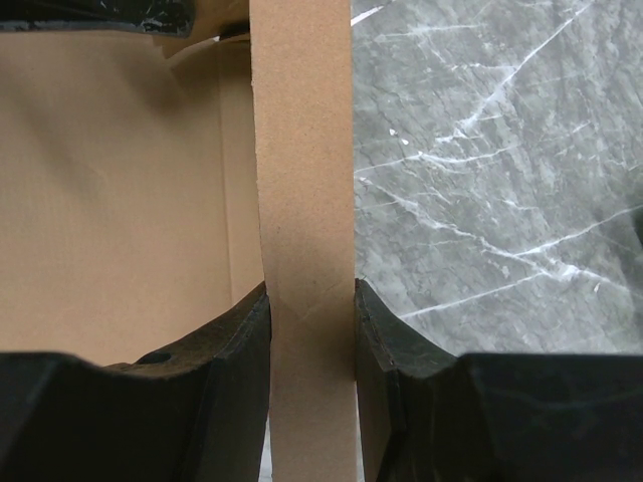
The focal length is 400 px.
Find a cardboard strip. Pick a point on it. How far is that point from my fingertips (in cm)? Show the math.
Where the fingertips would meet: pixel (314, 288), depth ≈ 14.9 cm
Cardboard strip: pixel (302, 82), depth ≈ 11.6 cm
Forward = object depth − fingertip depth = 11.6 − 14.9 = -3.3 cm
Right of the fingertips ≈ -0.2 cm
Down from the fingertips ≈ -6.4 cm
Distance = √(forward² + right² + down²) = √((-3.3)² + (-0.2)² + (-6.4)²) = 7.2 cm
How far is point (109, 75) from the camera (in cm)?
21.7
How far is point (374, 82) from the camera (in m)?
0.248
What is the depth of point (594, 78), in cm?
27.9
